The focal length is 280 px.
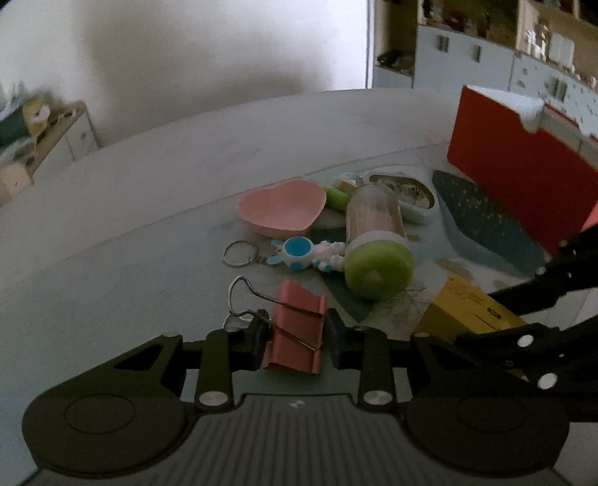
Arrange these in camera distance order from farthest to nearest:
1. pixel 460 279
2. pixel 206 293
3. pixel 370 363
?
pixel 206 293, pixel 460 279, pixel 370 363

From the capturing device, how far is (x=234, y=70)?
90.9 cm

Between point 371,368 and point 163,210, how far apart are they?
0.808ft

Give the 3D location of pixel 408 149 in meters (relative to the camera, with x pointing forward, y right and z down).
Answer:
(0.325, 0.143, -0.124)

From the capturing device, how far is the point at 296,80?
3.447 feet

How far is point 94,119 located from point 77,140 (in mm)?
218

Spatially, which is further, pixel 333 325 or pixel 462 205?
pixel 462 205

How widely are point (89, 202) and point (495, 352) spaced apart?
0.408 metres

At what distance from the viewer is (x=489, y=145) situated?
246mm

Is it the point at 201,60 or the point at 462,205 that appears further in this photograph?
the point at 201,60

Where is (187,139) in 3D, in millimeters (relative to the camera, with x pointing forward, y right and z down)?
(363, -160, -154)

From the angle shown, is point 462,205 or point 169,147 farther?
point 169,147

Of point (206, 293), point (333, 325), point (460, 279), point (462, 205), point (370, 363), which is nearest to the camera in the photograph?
point (370, 363)

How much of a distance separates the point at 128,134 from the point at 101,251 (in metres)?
0.918

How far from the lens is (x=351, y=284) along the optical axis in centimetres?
17.6

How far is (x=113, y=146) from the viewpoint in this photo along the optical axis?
385 mm

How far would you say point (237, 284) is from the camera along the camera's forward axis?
0.635ft

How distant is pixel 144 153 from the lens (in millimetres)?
346

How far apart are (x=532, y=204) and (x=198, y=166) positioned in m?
0.379

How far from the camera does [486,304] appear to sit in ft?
0.434

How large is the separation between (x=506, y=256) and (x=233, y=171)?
0.292 m

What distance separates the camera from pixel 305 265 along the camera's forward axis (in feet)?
0.652

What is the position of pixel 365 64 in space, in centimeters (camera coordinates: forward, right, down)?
(111.5, 32.6, -87.3)
